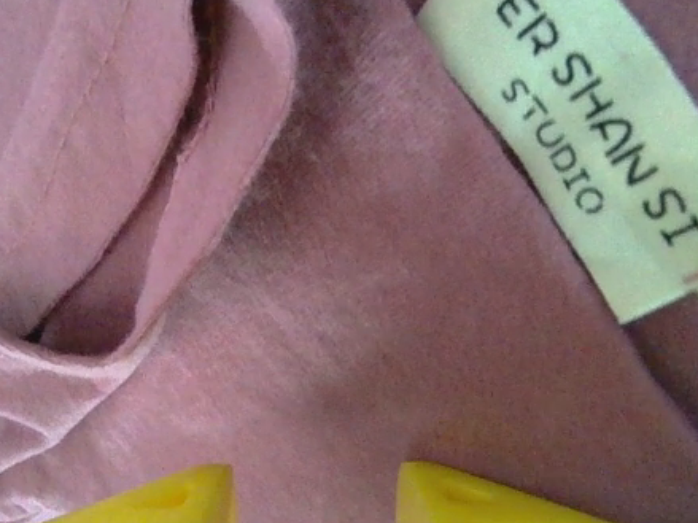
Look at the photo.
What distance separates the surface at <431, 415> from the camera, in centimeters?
8.3 centimetres
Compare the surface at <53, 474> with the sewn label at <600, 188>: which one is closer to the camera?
The sewn label at <600, 188>
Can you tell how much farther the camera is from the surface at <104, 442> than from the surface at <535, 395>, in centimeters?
5.4 centimetres
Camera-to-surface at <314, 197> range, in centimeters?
7.8 centimetres
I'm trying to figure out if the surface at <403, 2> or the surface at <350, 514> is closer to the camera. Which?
The surface at <403, 2>
